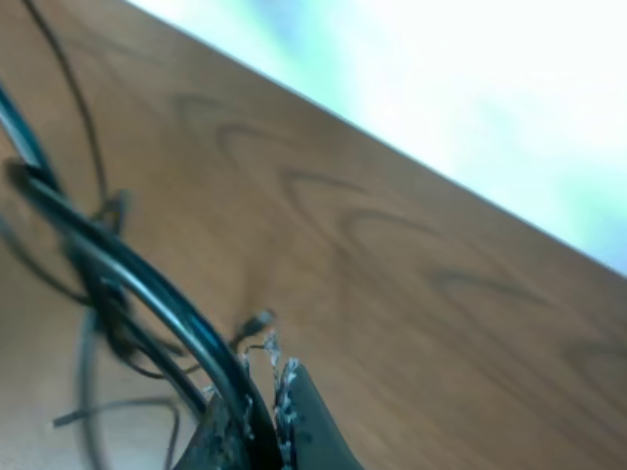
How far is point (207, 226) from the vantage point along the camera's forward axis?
538 millimetres

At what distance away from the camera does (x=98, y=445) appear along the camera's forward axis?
43.1 cm

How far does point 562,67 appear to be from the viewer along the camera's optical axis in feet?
1.197

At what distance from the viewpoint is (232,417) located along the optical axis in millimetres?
72

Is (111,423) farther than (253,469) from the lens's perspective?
Yes

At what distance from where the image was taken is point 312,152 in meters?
0.577

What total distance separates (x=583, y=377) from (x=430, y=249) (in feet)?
0.562

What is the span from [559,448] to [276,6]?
499 mm

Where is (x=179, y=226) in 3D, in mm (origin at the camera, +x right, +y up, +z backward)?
(-156, 10, -541)

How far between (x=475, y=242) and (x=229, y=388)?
0.467 metres

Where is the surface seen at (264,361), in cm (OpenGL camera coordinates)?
(-4.7, -12.1, -45.2)

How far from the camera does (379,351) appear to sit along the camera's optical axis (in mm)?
461

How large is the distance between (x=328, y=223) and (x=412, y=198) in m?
0.095

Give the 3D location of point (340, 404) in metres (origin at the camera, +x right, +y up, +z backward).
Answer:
(0.023, -0.154, -0.440)

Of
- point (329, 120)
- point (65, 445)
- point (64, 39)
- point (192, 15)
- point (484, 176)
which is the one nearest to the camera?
point (65, 445)

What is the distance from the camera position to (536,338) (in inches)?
18.10

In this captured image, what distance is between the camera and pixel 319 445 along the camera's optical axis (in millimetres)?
64

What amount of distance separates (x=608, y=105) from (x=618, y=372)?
9.08 inches

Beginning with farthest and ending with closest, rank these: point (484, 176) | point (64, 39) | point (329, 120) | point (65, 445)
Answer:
1. point (64, 39)
2. point (329, 120)
3. point (484, 176)
4. point (65, 445)

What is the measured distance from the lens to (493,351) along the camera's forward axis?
1.495 feet

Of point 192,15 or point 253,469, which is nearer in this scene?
point 253,469

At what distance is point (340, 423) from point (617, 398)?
0.233m

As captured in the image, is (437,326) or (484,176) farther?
(484,176)
